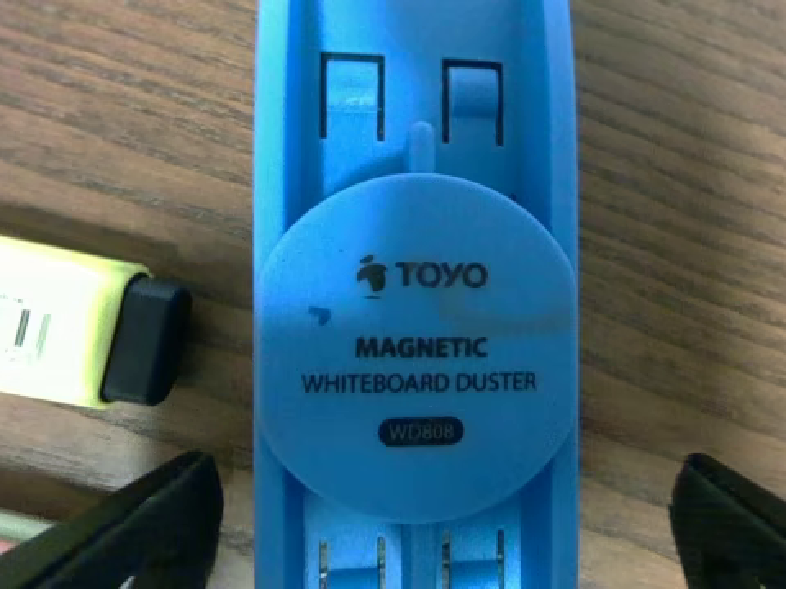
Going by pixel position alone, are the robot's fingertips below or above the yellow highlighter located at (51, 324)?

Below.

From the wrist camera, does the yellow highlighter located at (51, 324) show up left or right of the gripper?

Left.

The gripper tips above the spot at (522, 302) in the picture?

No.

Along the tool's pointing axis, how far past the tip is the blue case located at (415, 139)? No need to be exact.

18 mm.

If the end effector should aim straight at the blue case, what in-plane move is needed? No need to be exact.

Left 4 mm, then up 57 mm.

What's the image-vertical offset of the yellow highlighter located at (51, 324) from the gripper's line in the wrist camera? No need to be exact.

Up 30 mm.

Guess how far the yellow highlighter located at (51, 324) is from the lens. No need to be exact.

86 mm.

